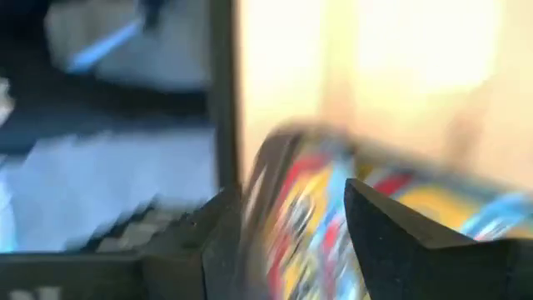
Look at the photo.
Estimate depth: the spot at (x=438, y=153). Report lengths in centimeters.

Maybe 19.9 centimeters.

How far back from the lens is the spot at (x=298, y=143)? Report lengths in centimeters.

The spot at (x=298, y=143) sits about 17.1 centimeters away.

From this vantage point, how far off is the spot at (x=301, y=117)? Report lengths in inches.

Estimated at 8.6 inches.

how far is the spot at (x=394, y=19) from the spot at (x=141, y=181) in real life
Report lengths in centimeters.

123.2 centimeters

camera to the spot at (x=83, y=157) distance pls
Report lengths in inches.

About 50.4 inches.

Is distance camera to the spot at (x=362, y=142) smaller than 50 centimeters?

yep

